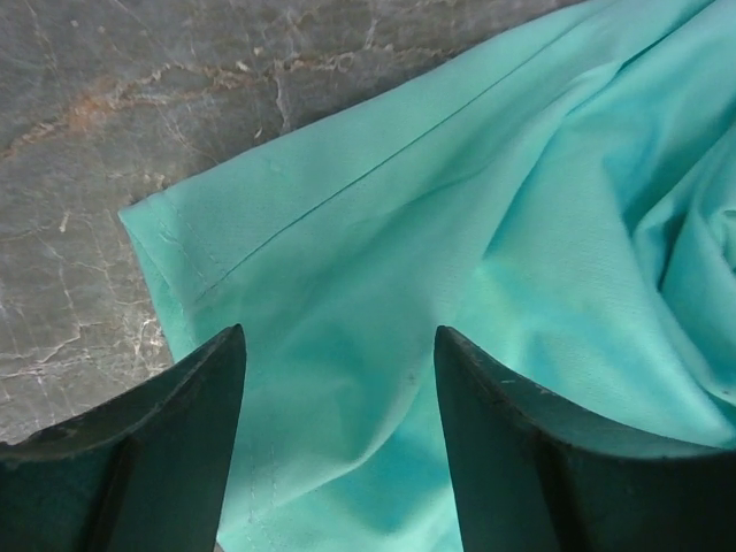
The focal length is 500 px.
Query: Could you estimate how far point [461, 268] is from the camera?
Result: About 17.1 centimeters.
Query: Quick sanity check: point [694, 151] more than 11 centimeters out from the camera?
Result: yes
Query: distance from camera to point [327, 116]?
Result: I'd say 17.1 centimeters.
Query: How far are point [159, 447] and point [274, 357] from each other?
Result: 9.5 centimeters or so.
